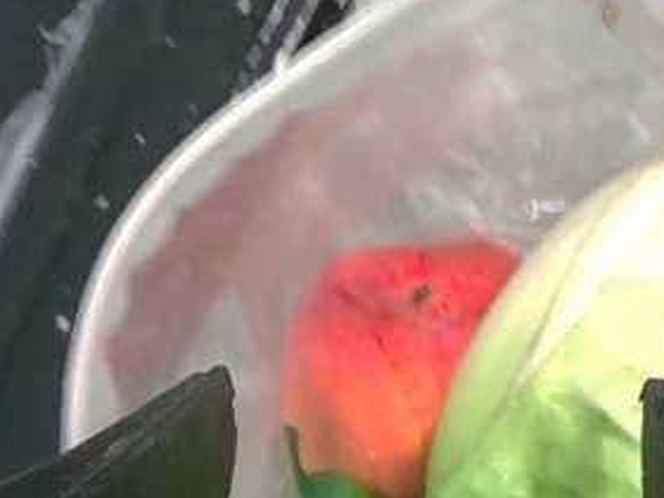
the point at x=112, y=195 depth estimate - 0.343 m
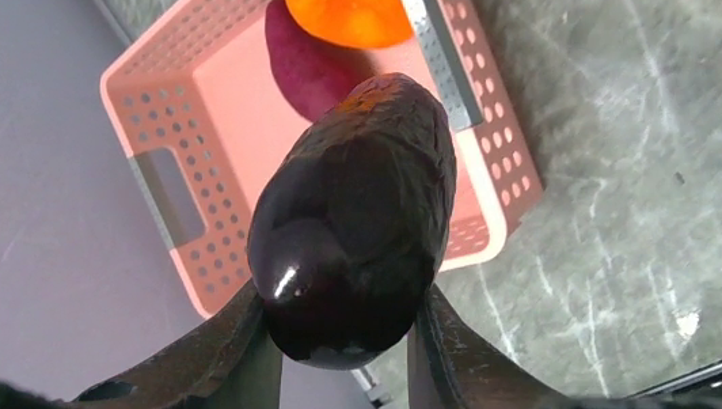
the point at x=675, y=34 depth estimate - 0.286 m
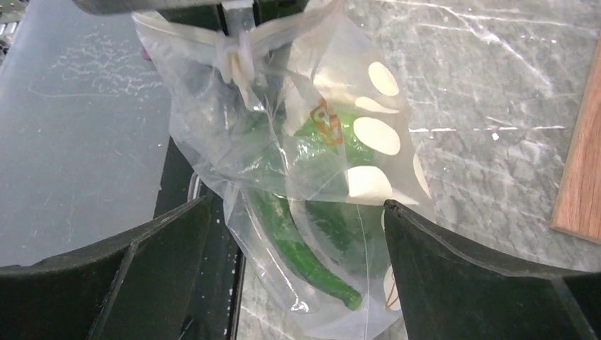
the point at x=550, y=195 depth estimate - 0.283 m
